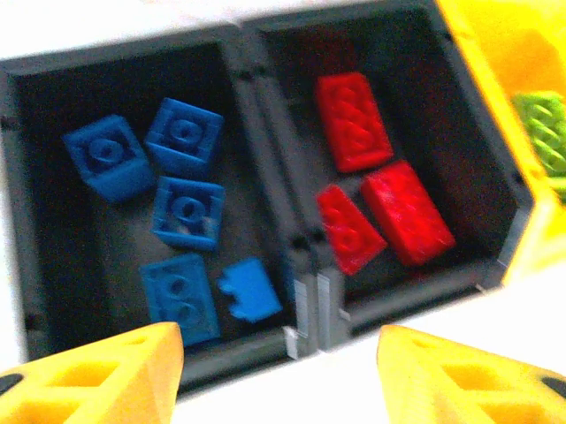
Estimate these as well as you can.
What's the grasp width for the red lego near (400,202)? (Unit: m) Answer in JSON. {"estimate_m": 0.037}
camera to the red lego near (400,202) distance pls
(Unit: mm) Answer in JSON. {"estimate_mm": 229}
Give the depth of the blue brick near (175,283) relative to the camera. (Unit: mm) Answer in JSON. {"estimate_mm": 200}
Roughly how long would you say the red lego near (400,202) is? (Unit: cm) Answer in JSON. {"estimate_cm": 6.6}
